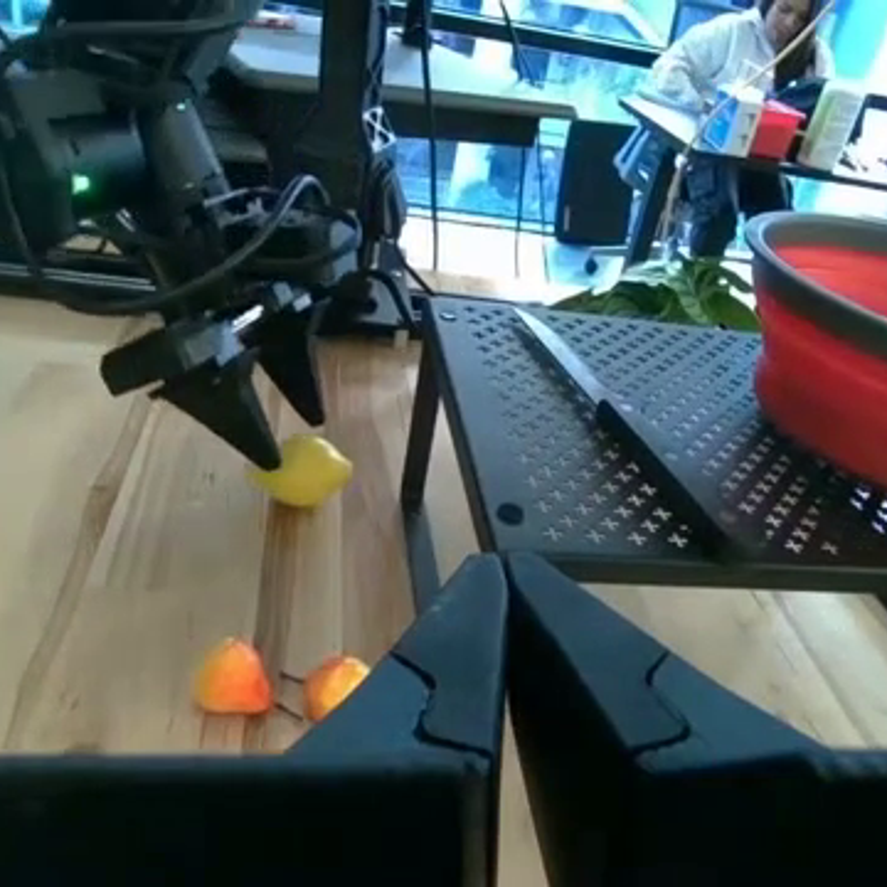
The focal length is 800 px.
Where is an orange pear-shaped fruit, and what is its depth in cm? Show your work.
Pixel: (232, 688)
Opposite edges: (234, 639), (234, 713)
Size in pixels = 713 - 639 = 74 px
True size ≈ 3.2 cm
Distance from the camera = focal length · true size / size in pixels = 800 · 3.2 / 74 = 34.6 cm
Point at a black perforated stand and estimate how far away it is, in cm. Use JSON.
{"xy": [565, 501], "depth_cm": 30.2}
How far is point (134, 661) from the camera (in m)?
0.37
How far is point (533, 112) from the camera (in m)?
1.07
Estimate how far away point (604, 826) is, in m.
0.06
